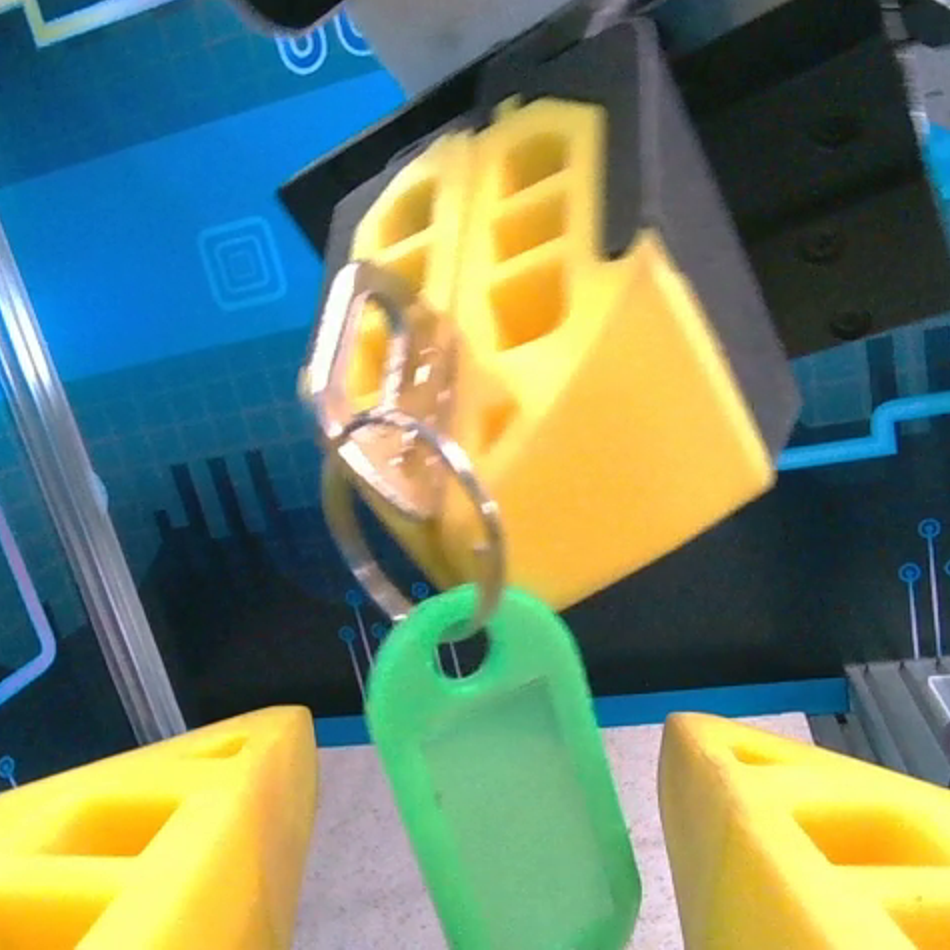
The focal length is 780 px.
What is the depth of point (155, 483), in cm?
81.0
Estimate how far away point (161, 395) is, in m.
0.774
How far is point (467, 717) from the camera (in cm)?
7.5
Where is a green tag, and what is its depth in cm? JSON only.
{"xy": [511, 783], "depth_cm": 7.8}
